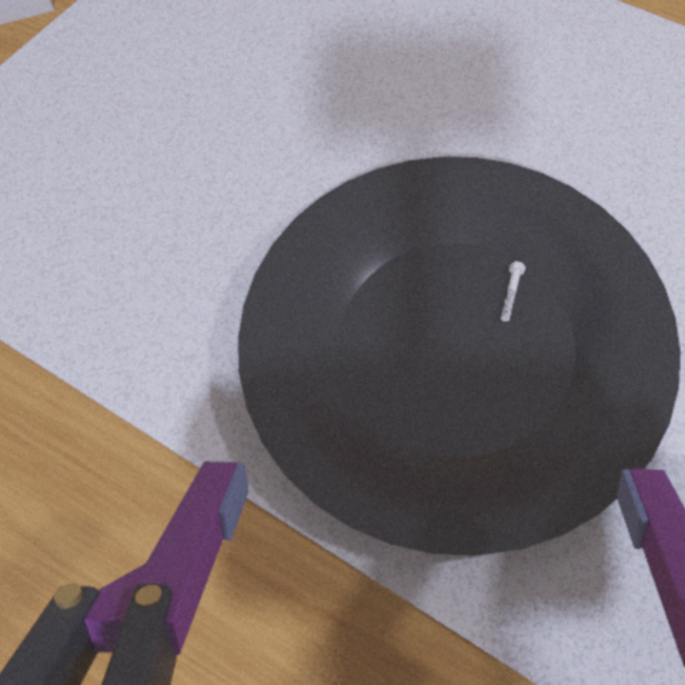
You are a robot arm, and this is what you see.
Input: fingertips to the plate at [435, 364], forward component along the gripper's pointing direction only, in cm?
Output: 7.7
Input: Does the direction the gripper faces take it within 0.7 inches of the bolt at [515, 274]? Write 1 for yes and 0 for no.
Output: 0
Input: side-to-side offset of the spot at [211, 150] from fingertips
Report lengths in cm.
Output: 9.4 left
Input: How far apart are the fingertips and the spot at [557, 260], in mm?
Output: 119
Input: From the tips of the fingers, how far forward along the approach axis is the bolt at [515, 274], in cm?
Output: 10.4
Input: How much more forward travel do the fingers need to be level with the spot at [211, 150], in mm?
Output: 158
